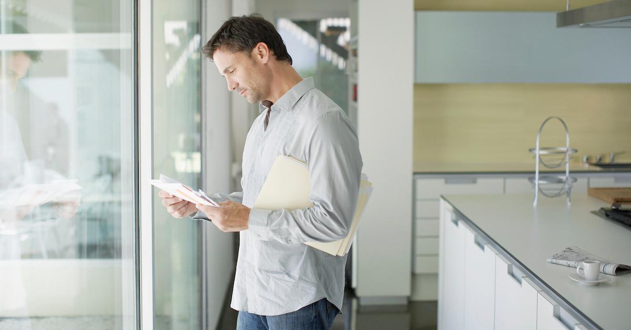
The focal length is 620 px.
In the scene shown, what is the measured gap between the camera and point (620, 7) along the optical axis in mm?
2443

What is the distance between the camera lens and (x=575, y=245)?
7.37ft

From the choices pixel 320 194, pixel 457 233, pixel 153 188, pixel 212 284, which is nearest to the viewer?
pixel 320 194

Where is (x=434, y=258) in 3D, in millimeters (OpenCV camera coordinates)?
(840, 665, 4367)

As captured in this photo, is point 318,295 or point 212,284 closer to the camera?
point 318,295

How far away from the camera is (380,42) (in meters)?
4.11

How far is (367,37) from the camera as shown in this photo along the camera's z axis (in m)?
4.11

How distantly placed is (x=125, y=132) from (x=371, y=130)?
2.50 m

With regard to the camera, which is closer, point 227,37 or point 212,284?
point 227,37

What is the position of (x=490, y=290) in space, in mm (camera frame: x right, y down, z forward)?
(688, 494, 2420)

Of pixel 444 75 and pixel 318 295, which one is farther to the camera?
pixel 444 75

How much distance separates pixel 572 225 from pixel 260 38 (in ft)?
5.50

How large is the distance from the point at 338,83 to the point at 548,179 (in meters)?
4.41

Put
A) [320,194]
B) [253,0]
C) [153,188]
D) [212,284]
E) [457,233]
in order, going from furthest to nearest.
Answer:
[253,0]
[212,284]
[457,233]
[153,188]
[320,194]

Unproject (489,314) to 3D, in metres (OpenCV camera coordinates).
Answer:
(0.69, 0.59, 2.44)

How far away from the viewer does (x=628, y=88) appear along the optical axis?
197 inches

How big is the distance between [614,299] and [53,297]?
1403 millimetres

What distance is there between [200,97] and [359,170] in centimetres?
204

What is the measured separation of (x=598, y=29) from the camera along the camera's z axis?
447 cm

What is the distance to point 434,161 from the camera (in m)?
5.00

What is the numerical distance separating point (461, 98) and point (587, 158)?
1108 millimetres

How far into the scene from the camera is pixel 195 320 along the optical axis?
3283 mm

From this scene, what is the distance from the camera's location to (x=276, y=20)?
7.05m
